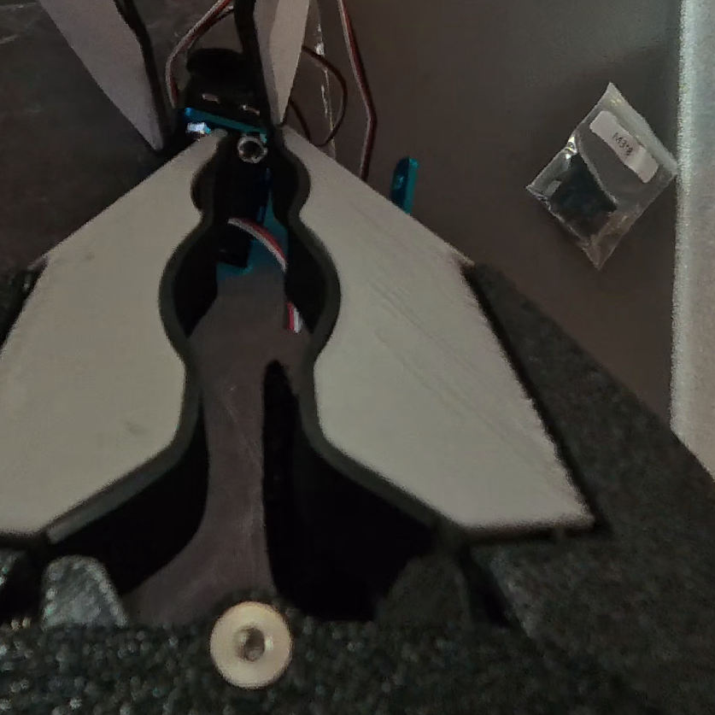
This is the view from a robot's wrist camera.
[request] Give the 3D distance separating pixel 54,131 and pixel 659,501.
Options: 0.322 meters | 0.093 meters | 0.173 meters
[reply] 0.173 meters
[request] Now find how far pixel 91,636 is from pixel 335,122.
Options: 0.188 meters | 0.327 meters
[reply] 0.188 meters
[request] If I drew a straight line from pixel 532,566 to pixel 8,146, how long would it be?
Options: 0.286 meters | 0.171 meters | 0.795 meters | 0.477 meters
[reply] 0.171 meters
